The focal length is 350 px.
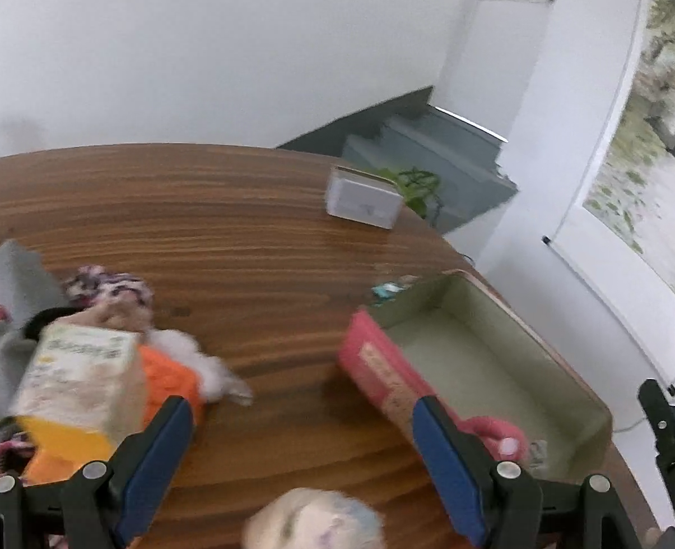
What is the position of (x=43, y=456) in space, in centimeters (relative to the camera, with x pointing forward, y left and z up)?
(9.9, 13.5, -8.2)

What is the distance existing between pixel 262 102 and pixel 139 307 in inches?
69.37

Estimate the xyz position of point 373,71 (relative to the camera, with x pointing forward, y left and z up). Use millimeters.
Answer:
(1742, -236, 1174)

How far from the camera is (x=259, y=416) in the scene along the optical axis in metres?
0.22

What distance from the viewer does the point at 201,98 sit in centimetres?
153.4

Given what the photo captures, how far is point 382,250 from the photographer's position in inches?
18.86

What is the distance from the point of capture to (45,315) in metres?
0.17

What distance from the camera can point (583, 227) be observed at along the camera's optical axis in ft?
3.45

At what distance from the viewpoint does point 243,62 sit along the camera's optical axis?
1.49 metres

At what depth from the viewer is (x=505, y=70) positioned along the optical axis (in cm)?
140.7

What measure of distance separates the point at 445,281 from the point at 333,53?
5.724 feet

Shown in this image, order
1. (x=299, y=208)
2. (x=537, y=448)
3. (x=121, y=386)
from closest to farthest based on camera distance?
(x=121, y=386), (x=537, y=448), (x=299, y=208)

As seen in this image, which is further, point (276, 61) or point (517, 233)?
point (276, 61)

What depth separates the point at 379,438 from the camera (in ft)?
0.76

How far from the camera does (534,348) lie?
314 mm

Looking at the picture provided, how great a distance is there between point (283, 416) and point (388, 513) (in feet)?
0.33

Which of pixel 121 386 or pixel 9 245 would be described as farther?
pixel 9 245

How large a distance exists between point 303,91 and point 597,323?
69.44 inches

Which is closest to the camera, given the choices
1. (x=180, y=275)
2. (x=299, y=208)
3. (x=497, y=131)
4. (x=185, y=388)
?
(x=185, y=388)

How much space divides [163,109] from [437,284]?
1.75 metres

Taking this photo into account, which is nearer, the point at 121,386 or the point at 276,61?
the point at 121,386

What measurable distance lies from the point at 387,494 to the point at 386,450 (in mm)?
36

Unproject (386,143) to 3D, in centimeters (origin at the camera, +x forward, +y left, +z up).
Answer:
(193.9, -30.4, 78.1)
